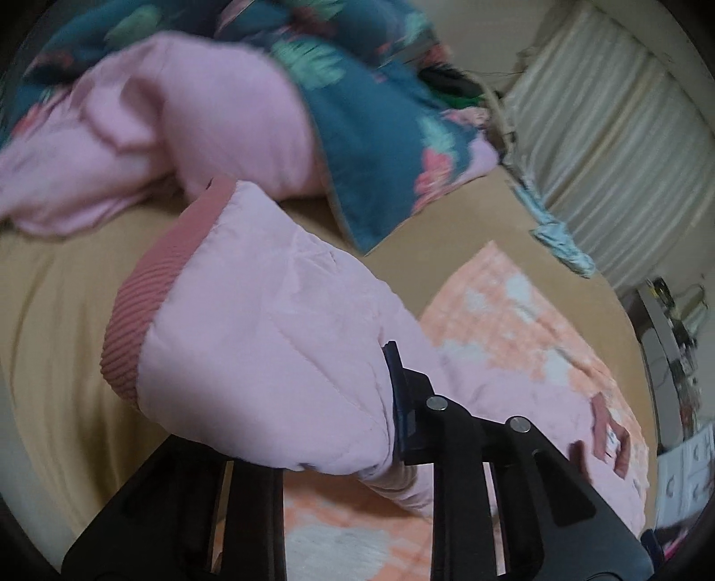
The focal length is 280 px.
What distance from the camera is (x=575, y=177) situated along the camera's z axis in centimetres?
174.6

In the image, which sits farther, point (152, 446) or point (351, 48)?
point (351, 48)

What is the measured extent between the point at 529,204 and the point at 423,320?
1.105m

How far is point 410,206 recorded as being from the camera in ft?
1.371

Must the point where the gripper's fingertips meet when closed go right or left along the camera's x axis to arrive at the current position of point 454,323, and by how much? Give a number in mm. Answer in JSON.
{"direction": "right", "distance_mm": 139}

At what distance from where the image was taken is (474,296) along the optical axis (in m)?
0.433

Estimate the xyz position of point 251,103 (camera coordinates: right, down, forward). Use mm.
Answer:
(-116, -199, 238)

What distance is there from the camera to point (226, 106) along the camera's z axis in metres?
0.222

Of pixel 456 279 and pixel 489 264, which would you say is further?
pixel 489 264

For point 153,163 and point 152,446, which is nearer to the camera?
point 152,446

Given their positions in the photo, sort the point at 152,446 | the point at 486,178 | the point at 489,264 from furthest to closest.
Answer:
the point at 486,178
the point at 489,264
the point at 152,446

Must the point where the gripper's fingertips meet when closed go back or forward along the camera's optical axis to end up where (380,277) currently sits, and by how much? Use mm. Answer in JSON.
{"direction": "forward", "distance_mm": 246}

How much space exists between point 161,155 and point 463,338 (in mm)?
458

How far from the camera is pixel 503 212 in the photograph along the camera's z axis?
2.698 ft

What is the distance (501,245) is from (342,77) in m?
0.537

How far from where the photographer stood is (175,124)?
202 millimetres

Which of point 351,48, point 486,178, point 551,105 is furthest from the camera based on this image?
point 551,105

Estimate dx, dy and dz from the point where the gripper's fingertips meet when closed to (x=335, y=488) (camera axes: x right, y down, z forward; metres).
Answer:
(-0.017, 0.132, 0.048)

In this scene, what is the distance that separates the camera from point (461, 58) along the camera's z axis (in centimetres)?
179.5

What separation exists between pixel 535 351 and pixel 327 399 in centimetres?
48.6

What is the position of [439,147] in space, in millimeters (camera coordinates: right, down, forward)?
(148, -248, 437)

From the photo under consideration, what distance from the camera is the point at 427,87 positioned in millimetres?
1426

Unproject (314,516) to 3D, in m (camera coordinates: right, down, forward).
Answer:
(-0.033, 0.181, 0.156)

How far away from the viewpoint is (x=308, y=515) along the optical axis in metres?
0.155

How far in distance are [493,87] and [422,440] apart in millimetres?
2787

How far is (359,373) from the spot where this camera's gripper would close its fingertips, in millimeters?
50

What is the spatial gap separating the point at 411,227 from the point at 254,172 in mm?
298
